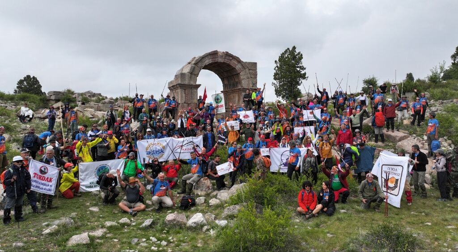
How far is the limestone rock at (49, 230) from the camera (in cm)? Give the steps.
Endpoints: (41, 232), (58, 227)
True span: about 37.7 cm
Span in pixels = sqrt((58 - 41)^2 + (232 - 227)^2) = 18 px
Focal length: about 310 px
Depth = focal length * true span / span in pixels = 310 * 37.7 / 18 = 649.3 cm
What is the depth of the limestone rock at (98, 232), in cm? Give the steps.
Endpoints: (89, 235), (106, 229)
True span: about 40.3 cm
Span in pixels = sqrt((106 - 89)^2 + (235 - 229)^2) = 18 px
Depth = focal length * true span / span in pixels = 310 * 40.3 / 18 = 694.1 cm
